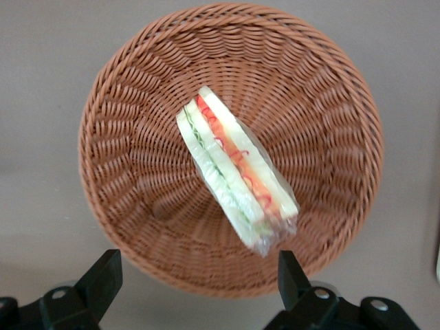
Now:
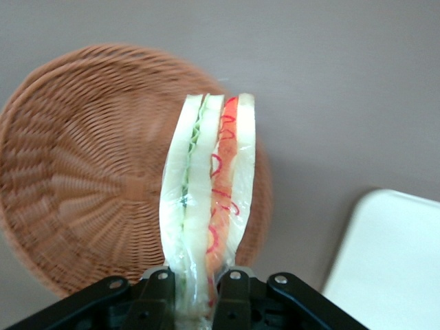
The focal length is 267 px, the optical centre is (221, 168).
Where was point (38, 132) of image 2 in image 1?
[115, 139]
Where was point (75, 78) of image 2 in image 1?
[139, 68]
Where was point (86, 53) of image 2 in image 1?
[145, 35]
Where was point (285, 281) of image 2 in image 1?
on the gripper
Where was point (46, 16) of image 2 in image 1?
[80, 23]
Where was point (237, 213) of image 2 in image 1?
moved
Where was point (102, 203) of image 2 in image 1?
[195, 191]
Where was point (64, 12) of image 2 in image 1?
[96, 12]
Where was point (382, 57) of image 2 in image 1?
out of view
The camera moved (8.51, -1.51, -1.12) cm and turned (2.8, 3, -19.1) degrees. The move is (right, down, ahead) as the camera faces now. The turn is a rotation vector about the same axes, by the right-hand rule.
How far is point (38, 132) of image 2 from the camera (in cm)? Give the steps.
Match in image 1: (115, 139)
Lens distortion: small
Corrected for the turn = (115, 139) rotated by (-2.8, -3, 19.1) degrees = (113, 116)
Shift in x = 113 - 38 = 75 px
Pixels from centre = 113 - 221 = -108 px
Depth = (focal length · move right - pixels from centre · move ahead) / shift = (267 · 8.51 - (-108) · (-1.12)) / 75 = (2272.17 - 120.96) / 75 = 2151.21 / 75 = 28.7 cm
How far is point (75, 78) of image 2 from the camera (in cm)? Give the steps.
Match in image 1: (139, 68)
Lens distortion: small
Corrected for the turn = (139, 68) rotated by (-2.8, -3, 19.1) degrees = (161, 58)
Shift in x = 161 - 75 = 86 px
Pixels from centre = 161 - 221 = -60 px
Depth = (focal length · move right - pixels from centre · move ahead) / shift = (267 · 8.51 - (-60) · (-1.12)) / 86 = (2272.17 - 67.2) / 86 = 2204.97 / 86 = 25.6 cm
